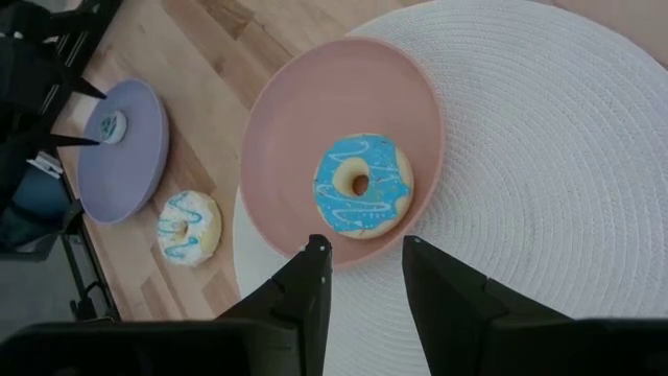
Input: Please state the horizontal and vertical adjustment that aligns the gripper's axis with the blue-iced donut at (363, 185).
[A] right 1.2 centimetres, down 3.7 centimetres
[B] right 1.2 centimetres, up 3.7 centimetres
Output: A
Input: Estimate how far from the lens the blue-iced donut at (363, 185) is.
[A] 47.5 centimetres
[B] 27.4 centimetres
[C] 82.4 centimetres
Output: B
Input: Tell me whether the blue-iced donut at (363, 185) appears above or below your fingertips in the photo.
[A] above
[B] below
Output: A
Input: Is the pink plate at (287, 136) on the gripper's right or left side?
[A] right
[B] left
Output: B
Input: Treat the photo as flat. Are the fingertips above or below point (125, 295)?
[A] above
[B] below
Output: A
